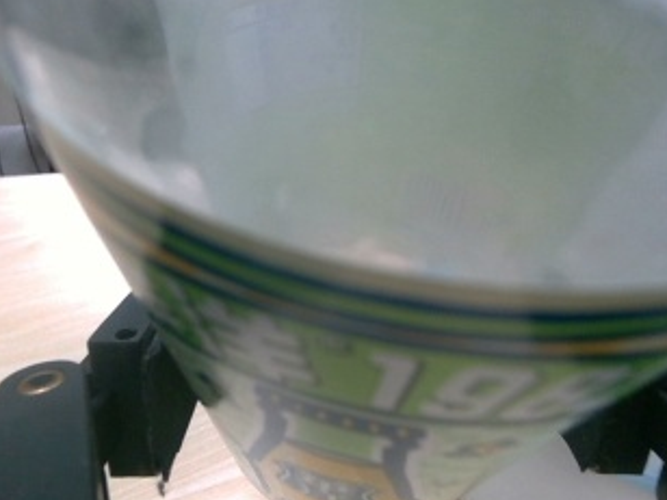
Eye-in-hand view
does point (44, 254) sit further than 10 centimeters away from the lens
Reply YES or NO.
YES
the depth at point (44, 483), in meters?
Looking through the camera, point (44, 483) is about 0.048 meters away.
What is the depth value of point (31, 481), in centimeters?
Measured from the camera, point (31, 481) is 4.8 centimeters away.
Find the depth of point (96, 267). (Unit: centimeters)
From where the picture was taken, point (96, 267) is about 34.3 centimeters away.
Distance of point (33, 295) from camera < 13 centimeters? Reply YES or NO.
NO
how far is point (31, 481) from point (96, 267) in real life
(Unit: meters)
The distance separating point (96, 267) and point (31, 481) is roughly 0.329 meters.
